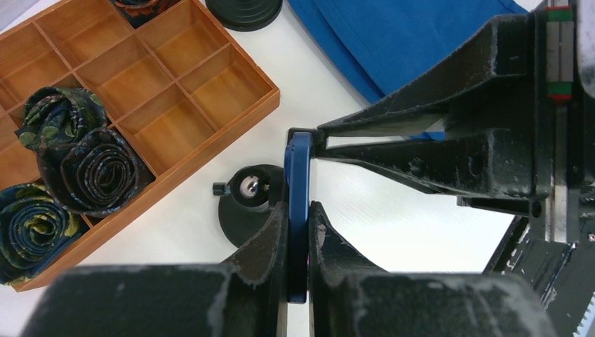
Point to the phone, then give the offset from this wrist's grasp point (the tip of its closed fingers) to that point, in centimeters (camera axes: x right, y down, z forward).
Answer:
(297, 165), offset (0.0, -2.0, -3.4)

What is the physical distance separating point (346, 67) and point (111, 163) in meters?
0.32

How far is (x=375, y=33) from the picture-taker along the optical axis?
0.41 m

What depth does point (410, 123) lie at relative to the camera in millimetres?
153

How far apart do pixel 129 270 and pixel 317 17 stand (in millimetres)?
444

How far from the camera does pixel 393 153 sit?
14.9 centimetres

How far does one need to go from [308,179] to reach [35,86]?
455 millimetres

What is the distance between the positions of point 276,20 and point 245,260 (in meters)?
0.44

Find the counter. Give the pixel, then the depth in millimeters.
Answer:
(393, 225), 395 millimeters

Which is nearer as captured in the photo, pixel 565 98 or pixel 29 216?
pixel 565 98

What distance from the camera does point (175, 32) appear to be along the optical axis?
16.25 inches

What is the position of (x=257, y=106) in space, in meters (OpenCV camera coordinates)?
(-0.054, -0.075, 0.361)

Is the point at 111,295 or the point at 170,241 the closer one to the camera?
the point at 111,295

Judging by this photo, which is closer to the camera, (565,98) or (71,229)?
(565,98)

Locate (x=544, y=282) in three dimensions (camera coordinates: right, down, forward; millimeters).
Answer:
(318, 148, 394)

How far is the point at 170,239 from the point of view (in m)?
0.37

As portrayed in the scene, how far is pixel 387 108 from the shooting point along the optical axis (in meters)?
0.15

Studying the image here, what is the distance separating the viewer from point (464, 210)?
0.41 metres

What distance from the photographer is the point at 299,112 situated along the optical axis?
41.6cm
